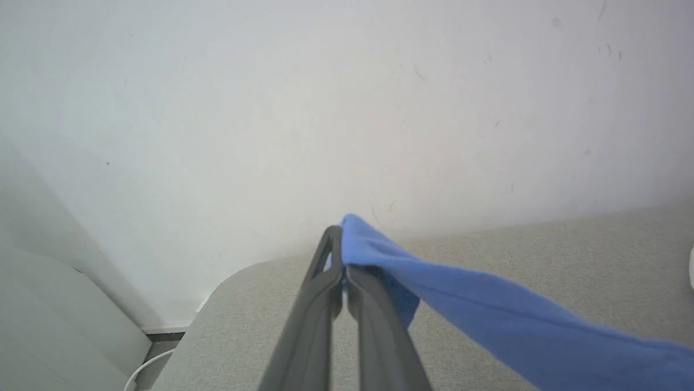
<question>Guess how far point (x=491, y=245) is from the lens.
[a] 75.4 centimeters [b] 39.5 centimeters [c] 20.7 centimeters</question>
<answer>[b] 39.5 centimeters</answer>
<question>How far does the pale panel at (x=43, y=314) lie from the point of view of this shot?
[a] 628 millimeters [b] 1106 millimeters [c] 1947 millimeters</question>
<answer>[a] 628 millimeters</answer>
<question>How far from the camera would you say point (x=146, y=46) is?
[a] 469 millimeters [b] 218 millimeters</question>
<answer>[a] 469 millimeters</answer>
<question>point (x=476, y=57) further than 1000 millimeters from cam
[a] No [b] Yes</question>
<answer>[a] No</answer>
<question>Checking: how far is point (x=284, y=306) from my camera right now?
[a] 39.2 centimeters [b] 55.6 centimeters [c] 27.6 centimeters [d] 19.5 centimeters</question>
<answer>[a] 39.2 centimeters</answer>
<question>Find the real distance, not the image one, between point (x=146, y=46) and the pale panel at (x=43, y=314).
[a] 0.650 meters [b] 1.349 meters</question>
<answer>[a] 0.650 meters</answer>
